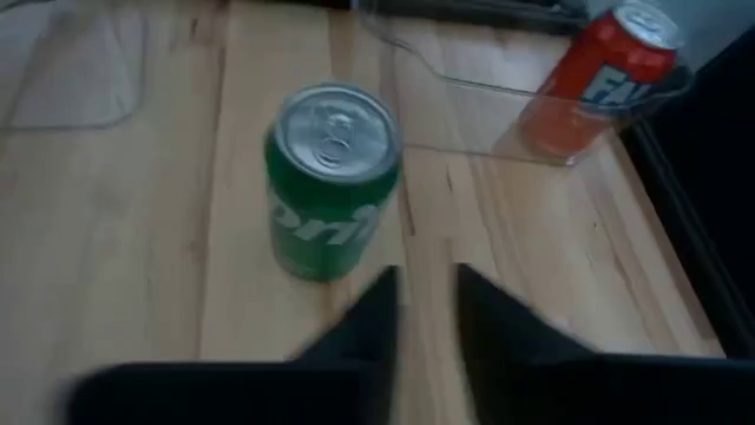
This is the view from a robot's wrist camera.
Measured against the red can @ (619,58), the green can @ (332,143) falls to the left in the image.
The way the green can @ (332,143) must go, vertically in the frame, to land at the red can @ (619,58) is up.
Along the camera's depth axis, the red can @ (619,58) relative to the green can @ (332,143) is farther.
